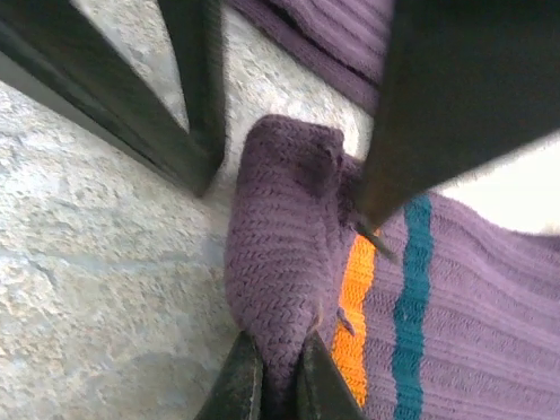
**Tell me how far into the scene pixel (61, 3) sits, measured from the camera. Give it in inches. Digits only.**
2.2

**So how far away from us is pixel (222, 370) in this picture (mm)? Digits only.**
74

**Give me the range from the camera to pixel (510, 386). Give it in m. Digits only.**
0.129

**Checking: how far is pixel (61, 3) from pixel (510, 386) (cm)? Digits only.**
14.2

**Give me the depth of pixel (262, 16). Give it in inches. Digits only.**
5.3

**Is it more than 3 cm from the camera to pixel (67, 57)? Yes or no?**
yes

